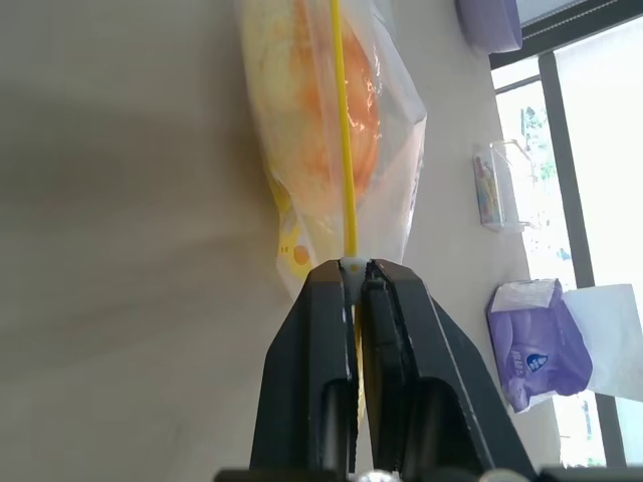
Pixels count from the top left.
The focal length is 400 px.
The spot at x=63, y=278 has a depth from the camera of 103 mm.
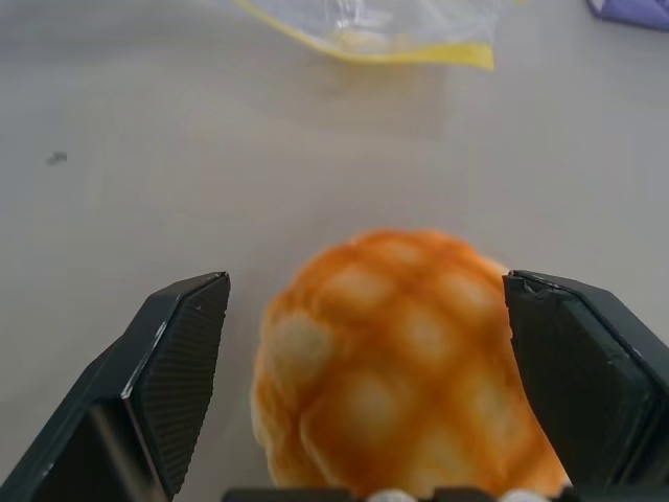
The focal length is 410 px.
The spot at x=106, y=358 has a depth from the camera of 63 mm.
